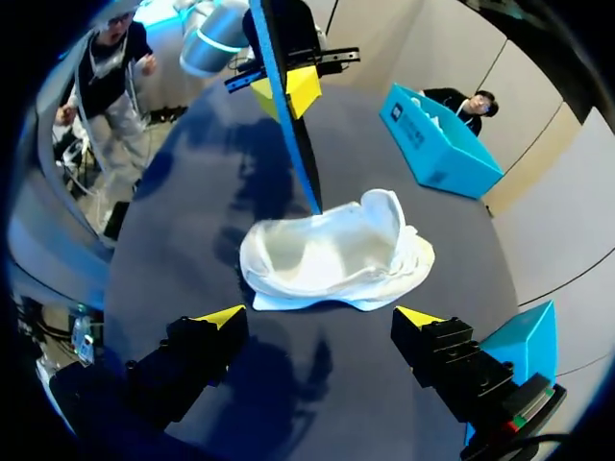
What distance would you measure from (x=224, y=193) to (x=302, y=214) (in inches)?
5.58

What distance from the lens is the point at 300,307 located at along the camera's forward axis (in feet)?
0.849

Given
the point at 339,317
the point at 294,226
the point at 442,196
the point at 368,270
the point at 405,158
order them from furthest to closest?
the point at 405,158 > the point at 442,196 > the point at 339,317 > the point at 294,226 > the point at 368,270

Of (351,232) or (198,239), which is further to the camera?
(198,239)

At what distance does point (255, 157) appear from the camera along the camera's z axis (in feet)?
1.224

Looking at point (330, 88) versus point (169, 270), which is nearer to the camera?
point (169, 270)

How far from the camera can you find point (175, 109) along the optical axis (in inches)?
57.06

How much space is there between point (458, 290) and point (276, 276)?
0.368 meters

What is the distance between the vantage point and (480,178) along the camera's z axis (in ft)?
1.415

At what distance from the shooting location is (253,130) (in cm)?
41.7

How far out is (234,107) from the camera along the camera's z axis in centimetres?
46.0

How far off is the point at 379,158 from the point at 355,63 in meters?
1.356

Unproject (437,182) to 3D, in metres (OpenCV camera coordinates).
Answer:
(0.304, -0.138, 0.451)

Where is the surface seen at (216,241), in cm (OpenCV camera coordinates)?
(-15.5, 0.8, 27.5)

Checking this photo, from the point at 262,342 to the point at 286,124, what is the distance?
0.241 meters

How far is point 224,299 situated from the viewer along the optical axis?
24.0cm

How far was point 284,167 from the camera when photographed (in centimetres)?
37.6

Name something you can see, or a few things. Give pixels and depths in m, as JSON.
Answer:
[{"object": "shoe", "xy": [336, 252], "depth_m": 0.230}]
